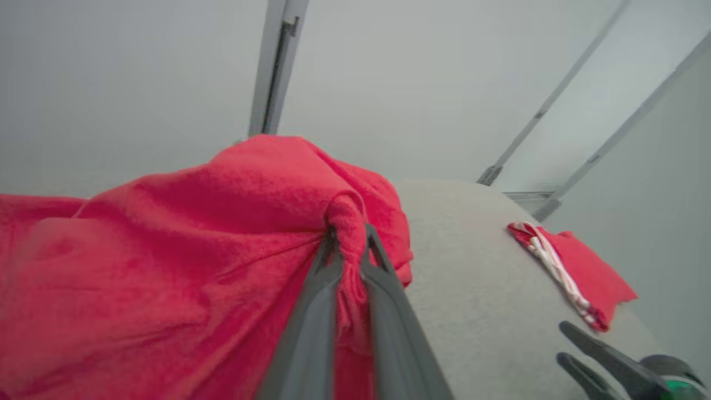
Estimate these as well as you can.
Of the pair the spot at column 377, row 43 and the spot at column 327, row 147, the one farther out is the spot at column 327, row 147.
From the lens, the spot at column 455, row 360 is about 9.3 in away.
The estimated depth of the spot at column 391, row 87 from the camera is 27.6 in.
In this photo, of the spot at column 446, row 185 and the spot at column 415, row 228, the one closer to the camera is the spot at column 415, row 228.
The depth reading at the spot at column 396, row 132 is 32.4 in.
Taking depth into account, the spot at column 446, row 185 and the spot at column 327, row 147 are 14.3 in apart.
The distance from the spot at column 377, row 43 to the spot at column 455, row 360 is 24.7 in.
